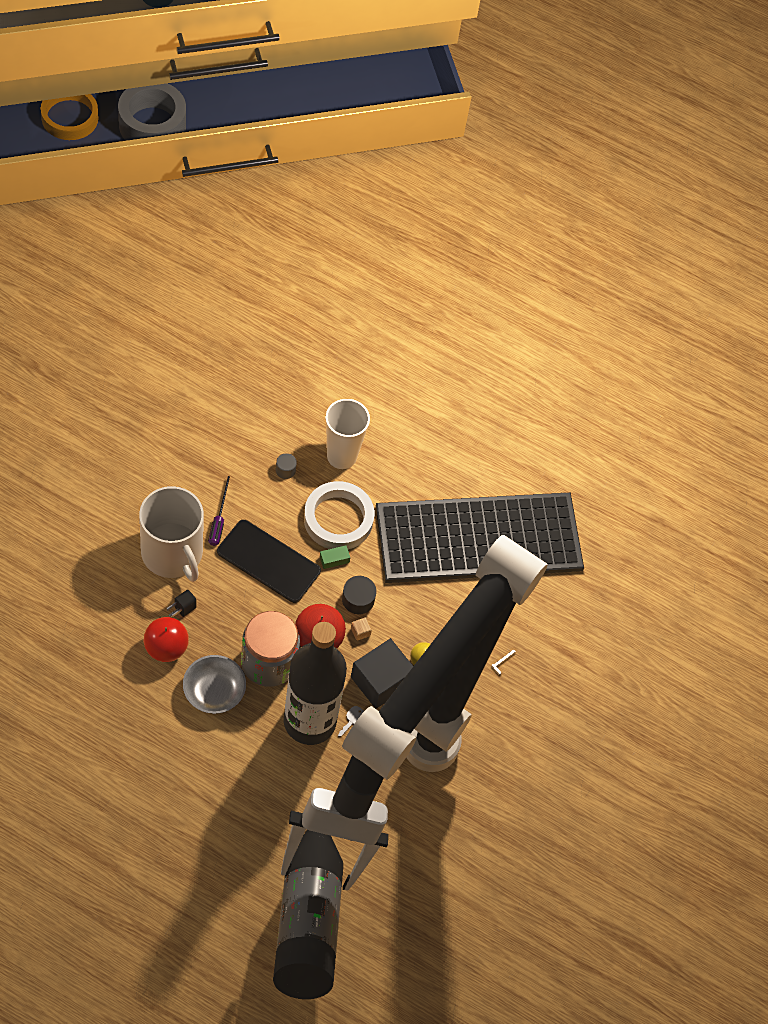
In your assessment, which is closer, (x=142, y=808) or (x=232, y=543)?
(x=142, y=808)

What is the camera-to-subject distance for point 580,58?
3328mm

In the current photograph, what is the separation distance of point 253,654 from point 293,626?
6.9 centimetres

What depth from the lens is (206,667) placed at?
2704mm

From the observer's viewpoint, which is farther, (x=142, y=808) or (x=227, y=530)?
(x=227, y=530)

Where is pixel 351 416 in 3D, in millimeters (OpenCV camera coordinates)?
(-49, -144, 2846)

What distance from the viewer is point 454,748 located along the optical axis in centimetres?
265.5

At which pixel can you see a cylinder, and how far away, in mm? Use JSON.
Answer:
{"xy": [286, 466], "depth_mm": 2853}

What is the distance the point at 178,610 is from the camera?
2.725 metres

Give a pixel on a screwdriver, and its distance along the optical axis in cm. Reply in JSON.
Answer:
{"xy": [218, 523], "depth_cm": 280.8}

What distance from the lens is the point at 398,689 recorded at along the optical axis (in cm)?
230.2

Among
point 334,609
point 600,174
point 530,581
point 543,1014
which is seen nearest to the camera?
point 530,581

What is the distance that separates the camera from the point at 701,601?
284.2 cm

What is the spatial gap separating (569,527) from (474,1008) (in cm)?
74.1

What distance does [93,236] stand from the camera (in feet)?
10.008

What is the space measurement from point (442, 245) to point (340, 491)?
50.8 cm

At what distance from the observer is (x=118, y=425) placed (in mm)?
2890

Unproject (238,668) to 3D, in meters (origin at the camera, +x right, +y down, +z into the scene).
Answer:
(-0.207, 0.223, 2.693)

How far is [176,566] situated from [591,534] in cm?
63.3
